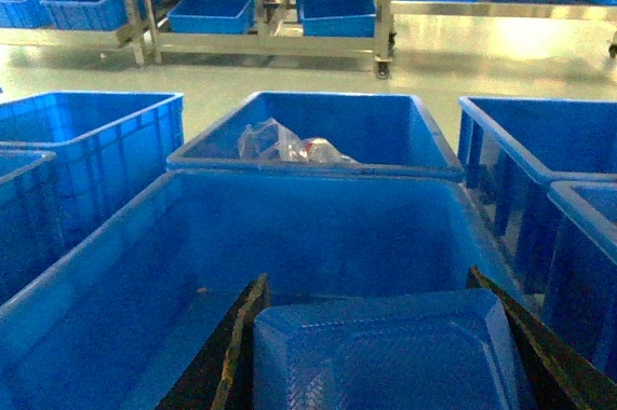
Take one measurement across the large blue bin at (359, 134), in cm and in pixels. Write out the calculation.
True span ≈ 34.3 cm
Edges: (208, 128), (444, 138)
Apparent span = sqrt((444 - 208)^2 + (138 - 128)^2) = 236 px
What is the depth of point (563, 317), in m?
0.435
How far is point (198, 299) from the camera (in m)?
0.520
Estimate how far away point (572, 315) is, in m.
0.417
